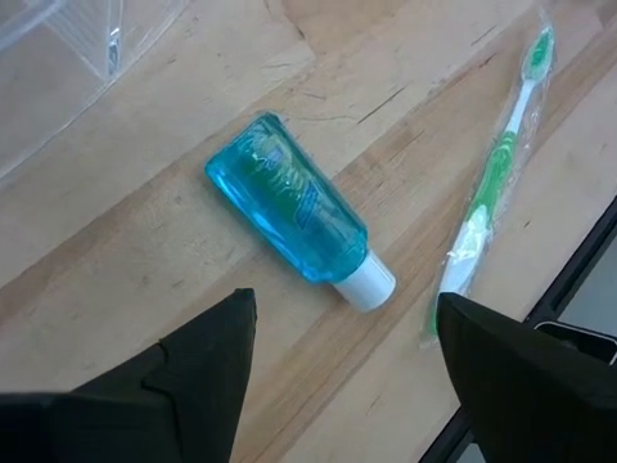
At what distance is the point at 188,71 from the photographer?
0.532 feet

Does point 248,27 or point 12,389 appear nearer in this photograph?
point 12,389

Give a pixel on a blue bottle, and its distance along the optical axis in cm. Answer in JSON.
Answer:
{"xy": [296, 214], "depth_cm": 16.0}

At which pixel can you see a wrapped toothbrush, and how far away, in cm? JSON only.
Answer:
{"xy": [489, 207], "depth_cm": 21.5}

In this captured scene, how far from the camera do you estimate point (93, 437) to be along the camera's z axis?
0.134 feet

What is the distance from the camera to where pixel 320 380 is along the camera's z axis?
0.185m

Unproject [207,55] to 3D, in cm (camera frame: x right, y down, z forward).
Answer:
(-4.0, -7.0, 16.5)

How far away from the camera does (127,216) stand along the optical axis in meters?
0.153

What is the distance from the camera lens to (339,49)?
0.191 metres

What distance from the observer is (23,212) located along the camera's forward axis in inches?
5.47

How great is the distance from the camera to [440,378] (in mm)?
214

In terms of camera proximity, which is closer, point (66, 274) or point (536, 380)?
point (536, 380)

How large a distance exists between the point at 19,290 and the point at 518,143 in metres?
0.239

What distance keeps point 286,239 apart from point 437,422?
13.1cm

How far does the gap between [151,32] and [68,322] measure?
4.32 inches

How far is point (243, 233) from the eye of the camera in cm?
17.1

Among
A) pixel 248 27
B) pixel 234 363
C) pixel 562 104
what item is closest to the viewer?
pixel 234 363

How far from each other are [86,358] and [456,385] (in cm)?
12.4

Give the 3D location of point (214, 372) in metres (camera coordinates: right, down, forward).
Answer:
(-0.017, 0.025, 0.075)
